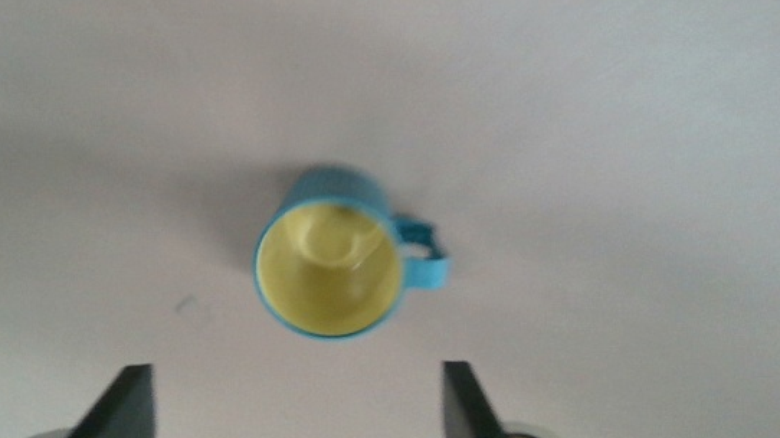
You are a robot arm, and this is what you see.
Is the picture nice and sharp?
No, it looks soft and a bit blurry.
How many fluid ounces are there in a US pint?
16 fluid ounces
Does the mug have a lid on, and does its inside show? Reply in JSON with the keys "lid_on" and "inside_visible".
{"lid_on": false, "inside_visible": true}
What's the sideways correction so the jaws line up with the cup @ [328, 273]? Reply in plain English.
My estimate is 0.9 centimeters right.
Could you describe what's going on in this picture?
A blue mug with a yellow inside sits on a plain, pale surface, with its handle pointing to the right. Two dark gripper fingers poke in from the bottom edge of the view.
